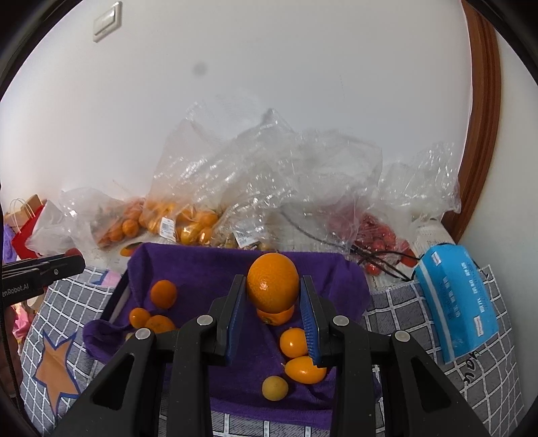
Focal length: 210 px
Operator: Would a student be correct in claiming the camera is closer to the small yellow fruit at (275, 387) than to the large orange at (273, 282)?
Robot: no
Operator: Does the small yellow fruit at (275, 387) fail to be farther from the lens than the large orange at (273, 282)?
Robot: no
